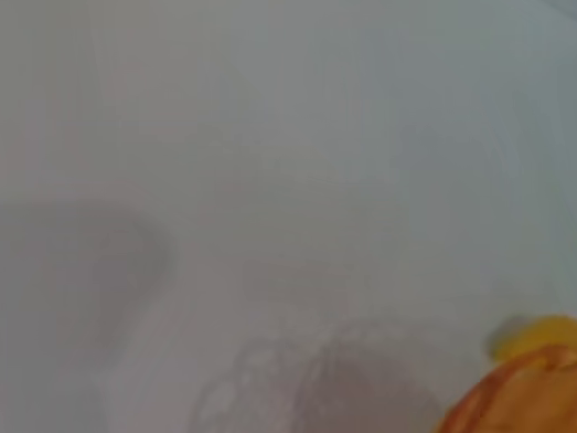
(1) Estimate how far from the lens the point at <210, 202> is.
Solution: 27.4 cm
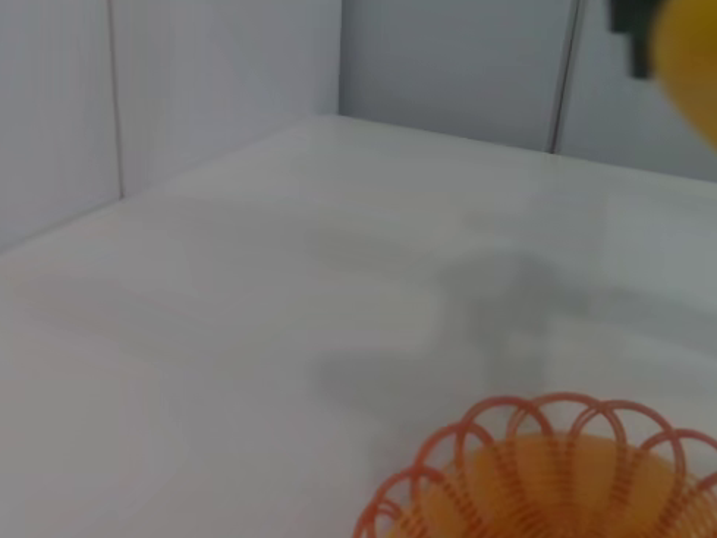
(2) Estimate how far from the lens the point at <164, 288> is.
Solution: 56.3 cm
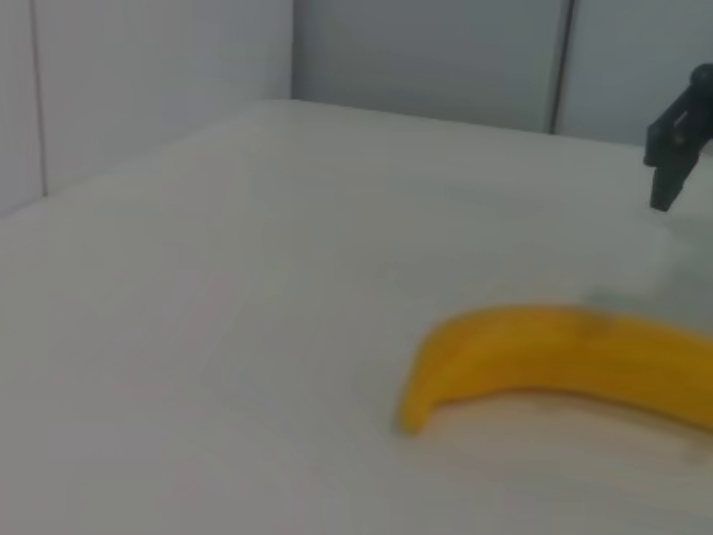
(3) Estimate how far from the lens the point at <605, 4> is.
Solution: 91.8 cm
